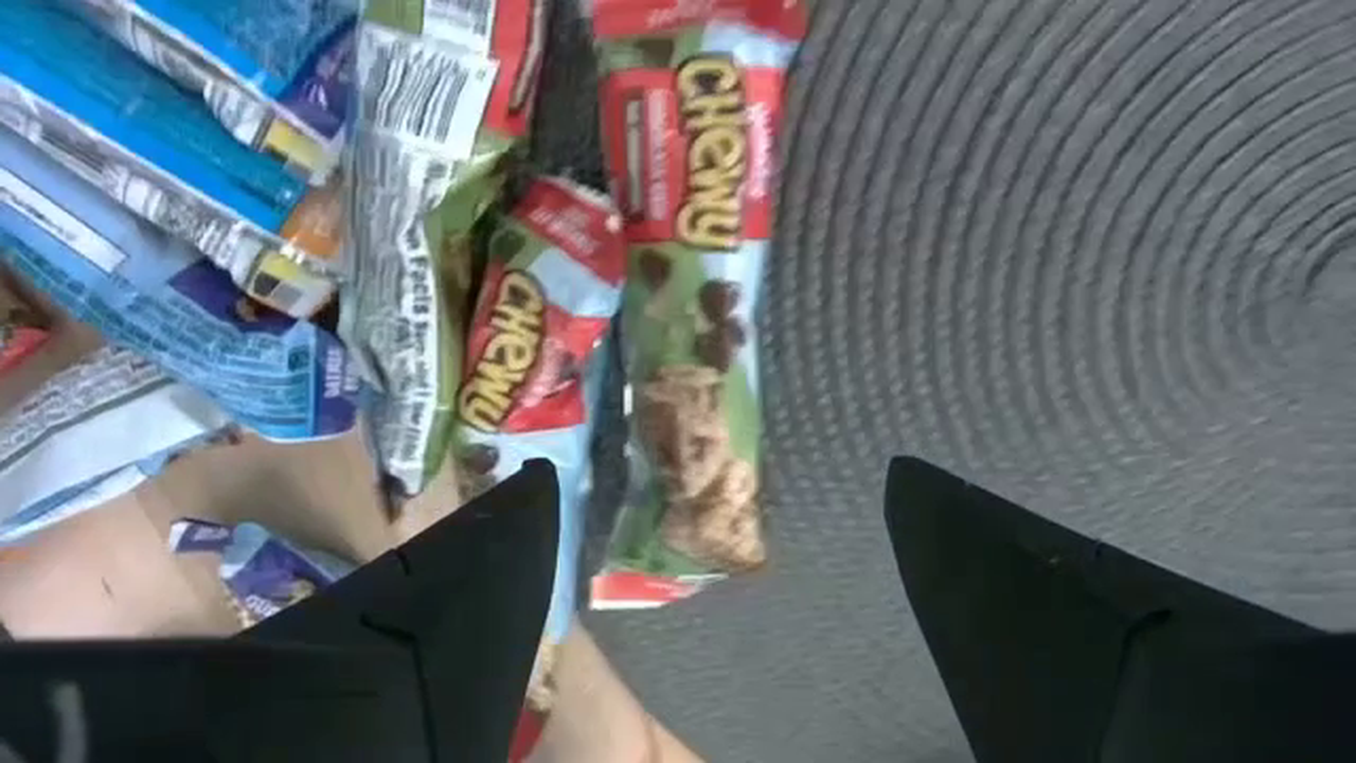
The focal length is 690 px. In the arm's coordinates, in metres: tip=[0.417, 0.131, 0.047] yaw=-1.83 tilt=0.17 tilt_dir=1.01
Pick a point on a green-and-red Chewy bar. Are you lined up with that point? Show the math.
Green-and-red Chewy bar: at (683, 403)
Spot straight below the gripper: (753, 421)
Gap right in the picture ~ -0.015 m
Gap up in the picture ~ 0.004 m
Picture right, in the arm's axes = (cos(yaw), sin(yaw)) = (cos(-1.83), sin(-1.83)) = (-0.256, -0.967)
Picture up, in the arm's axes = (-sin(yaw), cos(yaw)) = (0.967, -0.256)
Move = gap right * picture right + gap up * picture up = -0.015 * (-0.256, -0.967) + 0.004 * (0.967, -0.256) = (0.008, 0.013) m
Goal = tip + move = (0.417, 0.131) + (0.008, 0.013) = (0.425, 0.144) m
Distance to move = sqrt(0.008**2 + 0.013**2) = 0.015 m
Lined up (within 0.02 m)? 0.015 < 0.02, so yes
